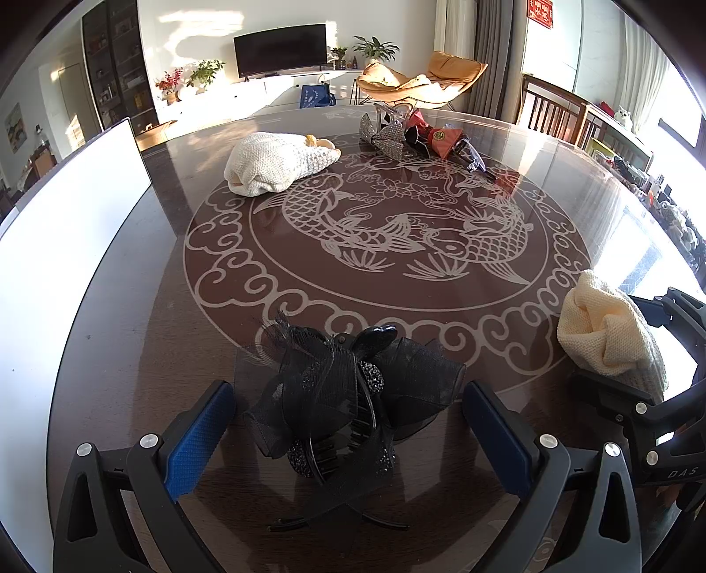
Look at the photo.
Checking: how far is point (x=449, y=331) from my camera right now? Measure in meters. I'd say 0.13 meters.
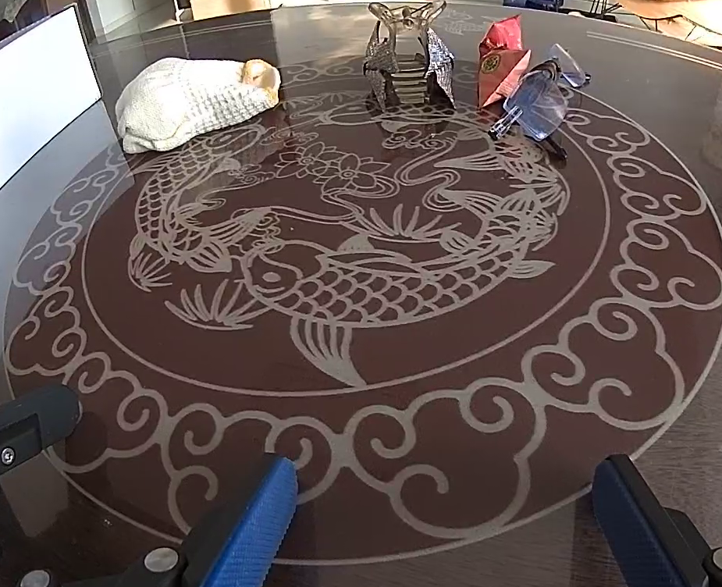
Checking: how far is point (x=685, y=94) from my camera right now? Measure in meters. I'd say 0.26 meters.
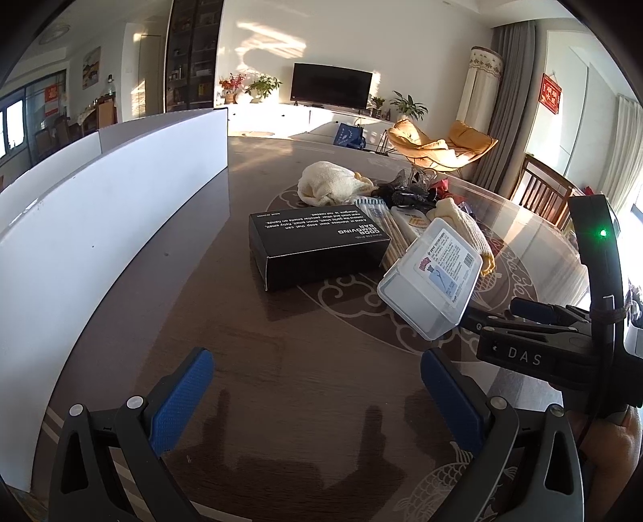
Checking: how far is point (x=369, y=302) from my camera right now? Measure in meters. I'd say 0.18 meters.
